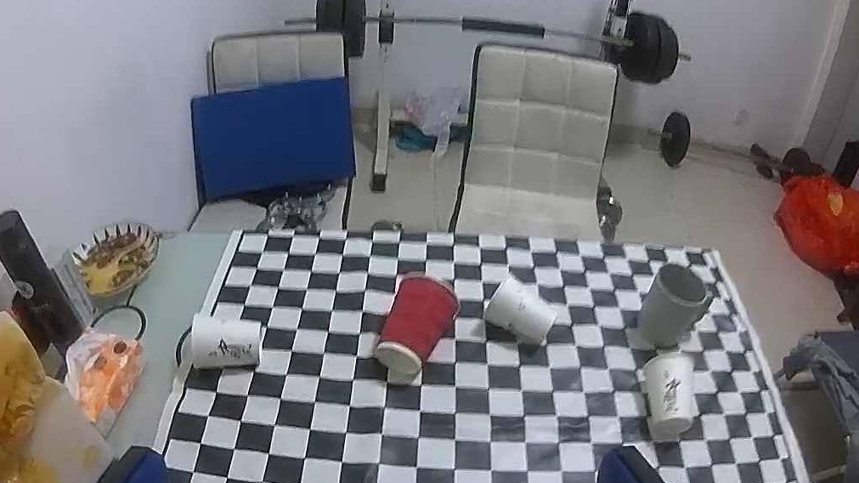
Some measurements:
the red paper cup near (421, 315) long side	145 millimeters
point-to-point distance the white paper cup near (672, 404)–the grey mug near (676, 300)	151 millimeters
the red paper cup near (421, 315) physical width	72 millimeters
